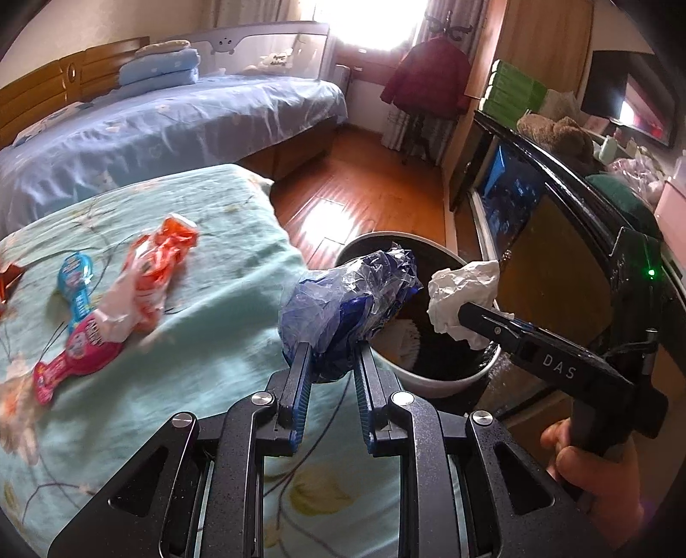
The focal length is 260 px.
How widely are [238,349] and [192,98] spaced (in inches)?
29.21

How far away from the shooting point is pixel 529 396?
0.290m

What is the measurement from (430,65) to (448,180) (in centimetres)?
93.4

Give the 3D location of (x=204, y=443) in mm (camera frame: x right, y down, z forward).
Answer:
(-37, 47, 61)

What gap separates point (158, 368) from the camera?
0.142 meters

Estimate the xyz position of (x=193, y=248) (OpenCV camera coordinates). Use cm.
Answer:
(-12.7, -3.2, 22.2)

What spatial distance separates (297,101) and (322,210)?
1.723 feet

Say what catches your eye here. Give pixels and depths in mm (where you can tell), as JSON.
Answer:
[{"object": "teal flowered bedspread", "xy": [215, 335], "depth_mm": 167}, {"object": "pink package", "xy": [82, 348]}, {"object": "white paper", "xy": [463, 292], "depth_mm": 174}, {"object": "round dark trash bin", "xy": [437, 382], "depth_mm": 188}, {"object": "dark cabinet", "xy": [558, 241]}, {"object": "crumpled blue plastic wrapper", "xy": [347, 301], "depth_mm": 114}]

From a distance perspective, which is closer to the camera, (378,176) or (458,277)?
(458,277)

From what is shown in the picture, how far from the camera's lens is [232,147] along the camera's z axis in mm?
700

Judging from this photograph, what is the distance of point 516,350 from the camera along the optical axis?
11.5 centimetres

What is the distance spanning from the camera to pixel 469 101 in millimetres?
1273

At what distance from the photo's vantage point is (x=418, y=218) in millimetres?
1330

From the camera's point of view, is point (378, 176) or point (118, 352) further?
point (378, 176)

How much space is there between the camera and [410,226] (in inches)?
49.09

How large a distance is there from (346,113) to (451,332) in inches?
69.24

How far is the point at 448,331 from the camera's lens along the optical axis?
185 mm
